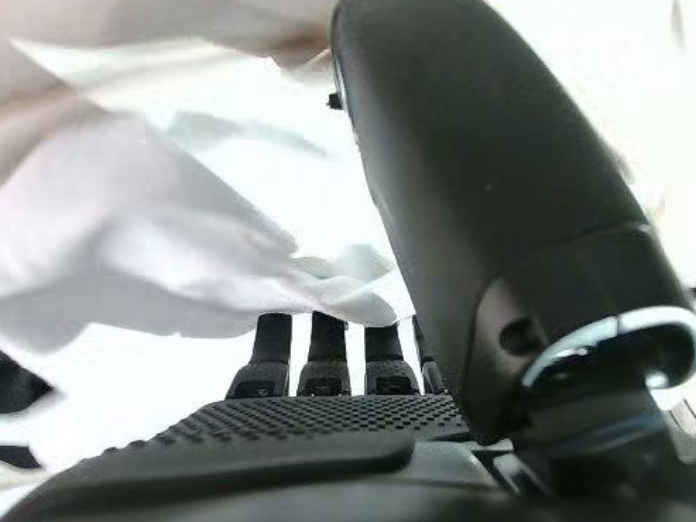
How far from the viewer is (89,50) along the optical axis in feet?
0.439

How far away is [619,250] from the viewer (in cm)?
4.5

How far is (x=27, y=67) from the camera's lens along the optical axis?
13.5 centimetres

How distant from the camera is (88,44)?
0.134 m

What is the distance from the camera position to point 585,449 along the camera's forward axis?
0.045 m

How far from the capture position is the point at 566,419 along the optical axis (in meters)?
0.047

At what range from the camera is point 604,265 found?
0.045 metres

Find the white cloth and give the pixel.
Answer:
[133, 237]

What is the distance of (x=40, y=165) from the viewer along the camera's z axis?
144 mm
